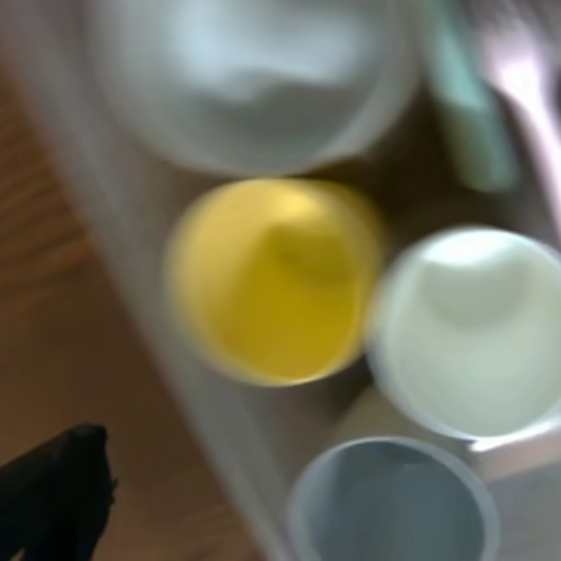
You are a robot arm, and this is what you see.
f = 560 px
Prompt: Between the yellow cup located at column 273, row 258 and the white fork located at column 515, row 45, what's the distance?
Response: 149 millimeters.

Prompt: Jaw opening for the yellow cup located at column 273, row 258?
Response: 78 millimeters.

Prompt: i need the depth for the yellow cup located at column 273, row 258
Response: 269 millimeters.

